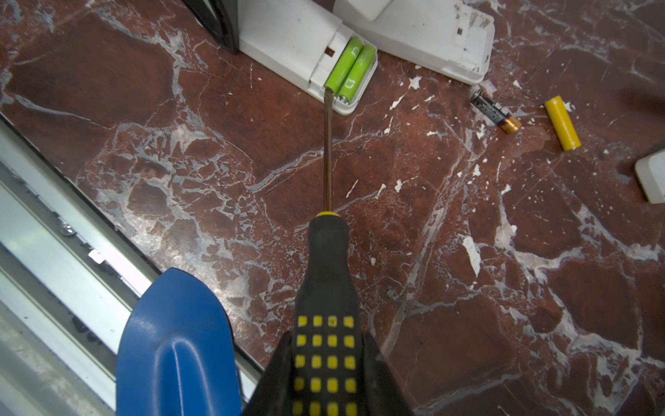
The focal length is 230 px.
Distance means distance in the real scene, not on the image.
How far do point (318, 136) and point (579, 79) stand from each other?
24.8cm

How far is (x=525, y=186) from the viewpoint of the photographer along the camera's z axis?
0.191 meters

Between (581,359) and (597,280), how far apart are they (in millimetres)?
60

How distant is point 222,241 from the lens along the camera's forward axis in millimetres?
154

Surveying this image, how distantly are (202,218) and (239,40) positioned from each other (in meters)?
0.115

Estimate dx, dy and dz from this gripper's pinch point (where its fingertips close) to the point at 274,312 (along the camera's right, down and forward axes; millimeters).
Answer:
(-31, 12, 58)

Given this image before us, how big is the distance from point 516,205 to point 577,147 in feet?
0.269

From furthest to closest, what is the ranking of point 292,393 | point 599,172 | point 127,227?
point 599,172
point 127,227
point 292,393

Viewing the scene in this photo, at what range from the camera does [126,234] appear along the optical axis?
0.147m

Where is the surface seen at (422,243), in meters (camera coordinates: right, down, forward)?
(0.073, 0.023, 0.173)

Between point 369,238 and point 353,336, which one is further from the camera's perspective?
point 369,238

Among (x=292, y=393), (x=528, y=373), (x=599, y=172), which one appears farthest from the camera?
(x=599, y=172)

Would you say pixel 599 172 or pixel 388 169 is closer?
pixel 388 169

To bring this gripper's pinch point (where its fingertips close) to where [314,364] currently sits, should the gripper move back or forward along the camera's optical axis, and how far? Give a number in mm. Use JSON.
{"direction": "back", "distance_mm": 28}

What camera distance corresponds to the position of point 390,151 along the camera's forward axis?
0.178m

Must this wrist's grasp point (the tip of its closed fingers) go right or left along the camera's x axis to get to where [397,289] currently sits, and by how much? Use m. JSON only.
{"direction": "right", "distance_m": 0.053}

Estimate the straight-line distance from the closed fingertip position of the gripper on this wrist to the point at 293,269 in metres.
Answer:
0.067

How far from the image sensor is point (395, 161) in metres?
0.178

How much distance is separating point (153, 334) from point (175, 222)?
0.062 meters

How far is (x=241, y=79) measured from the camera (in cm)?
16.9

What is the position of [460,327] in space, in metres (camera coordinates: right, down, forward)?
(0.098, 0.080, 0.169)

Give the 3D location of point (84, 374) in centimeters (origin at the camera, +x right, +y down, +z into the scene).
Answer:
(-13.7, 8.8, 13.4)

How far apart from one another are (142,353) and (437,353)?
0.186 meters

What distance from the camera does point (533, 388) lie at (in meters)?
0.170

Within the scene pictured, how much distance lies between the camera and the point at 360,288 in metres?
0.162

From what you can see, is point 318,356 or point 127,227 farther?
point 127,227

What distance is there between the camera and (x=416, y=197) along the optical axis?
0.177 meters
